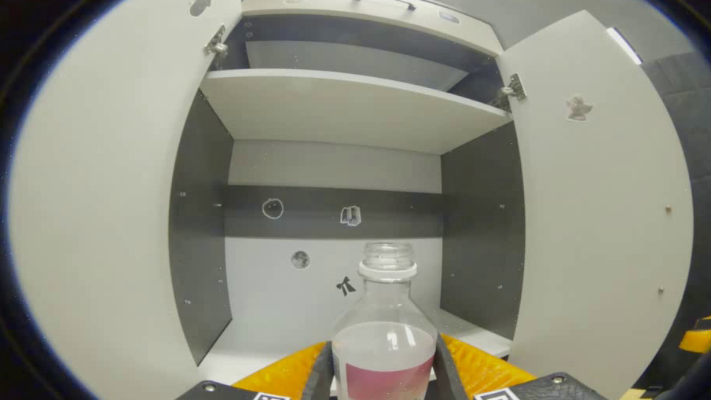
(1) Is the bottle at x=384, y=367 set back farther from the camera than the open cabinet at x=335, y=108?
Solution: No.
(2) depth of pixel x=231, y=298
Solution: Maybe 43.2 centimeters.
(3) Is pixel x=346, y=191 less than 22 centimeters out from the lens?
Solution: No.
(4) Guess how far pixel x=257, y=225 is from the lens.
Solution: 47.0 centimeters or so.
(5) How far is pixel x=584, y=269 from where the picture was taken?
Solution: Roughly 19.7 centimeters from the viewpoint.
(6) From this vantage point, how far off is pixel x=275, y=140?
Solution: Depth: 50.5 centimeters.
